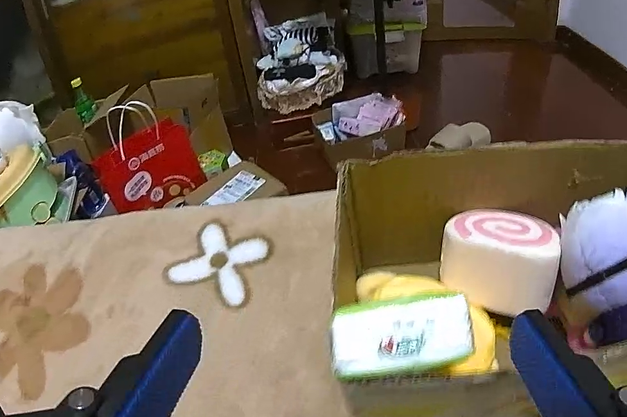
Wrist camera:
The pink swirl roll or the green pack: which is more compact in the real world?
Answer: The green pack.
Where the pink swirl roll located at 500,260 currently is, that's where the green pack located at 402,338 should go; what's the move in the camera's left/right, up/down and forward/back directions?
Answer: Right 2.8 in; up 0.6 in; forward 3.4 in.
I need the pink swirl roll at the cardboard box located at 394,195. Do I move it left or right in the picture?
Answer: Left.
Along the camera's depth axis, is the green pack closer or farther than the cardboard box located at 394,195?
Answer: Closer.
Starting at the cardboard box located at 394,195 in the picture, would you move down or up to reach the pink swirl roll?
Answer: Down.
